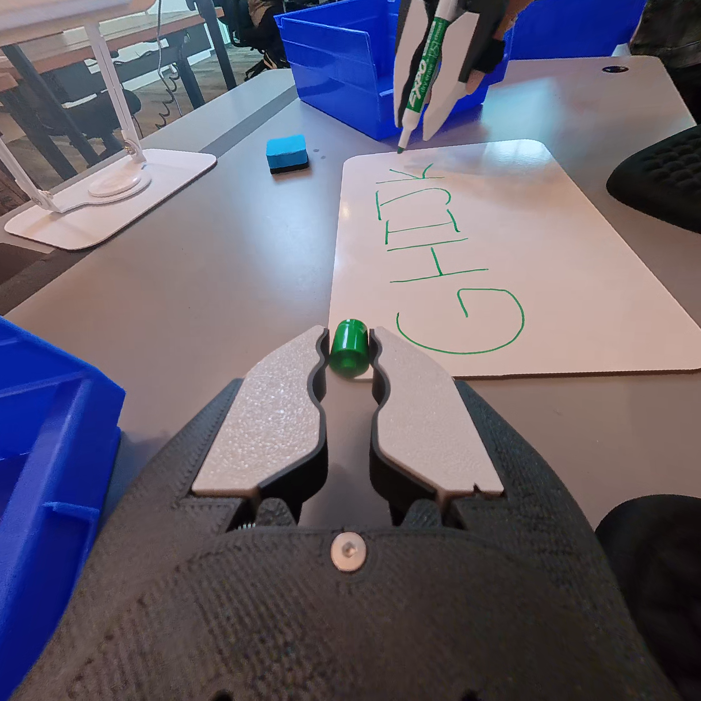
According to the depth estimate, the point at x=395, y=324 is 21 centimetres from the camera.
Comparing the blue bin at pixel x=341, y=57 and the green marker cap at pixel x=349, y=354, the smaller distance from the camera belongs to the green marker cap.
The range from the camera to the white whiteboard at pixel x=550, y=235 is 25 centimetres.
